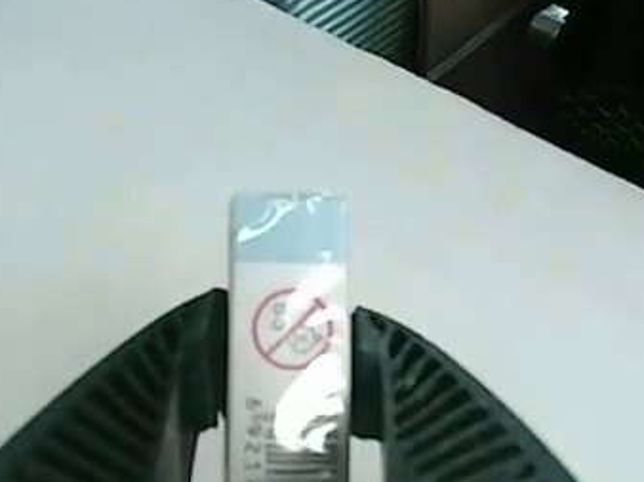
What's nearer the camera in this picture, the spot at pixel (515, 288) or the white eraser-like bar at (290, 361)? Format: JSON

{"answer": "white eraser-like bar at (290, 361)"}

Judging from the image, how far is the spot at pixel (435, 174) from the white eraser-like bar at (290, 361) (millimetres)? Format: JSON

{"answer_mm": 367}

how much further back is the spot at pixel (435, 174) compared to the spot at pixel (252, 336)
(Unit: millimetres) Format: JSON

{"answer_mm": 356}

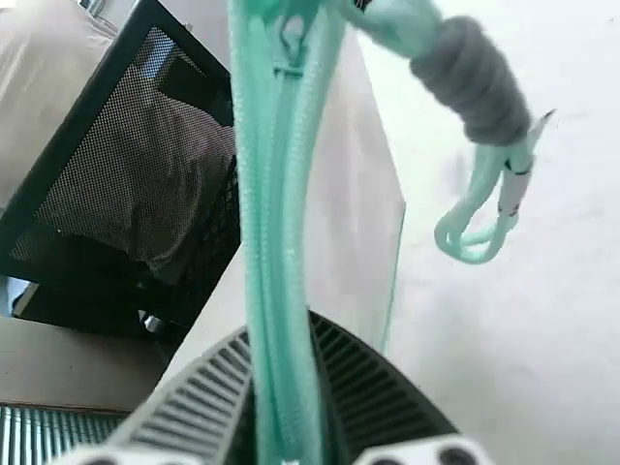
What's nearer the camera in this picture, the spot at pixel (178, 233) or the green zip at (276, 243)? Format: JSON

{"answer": "green zip at (276, 243)"}

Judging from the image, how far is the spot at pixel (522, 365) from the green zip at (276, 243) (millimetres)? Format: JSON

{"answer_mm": 212}

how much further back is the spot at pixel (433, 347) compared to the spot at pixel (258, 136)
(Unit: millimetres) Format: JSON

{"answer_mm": 196}

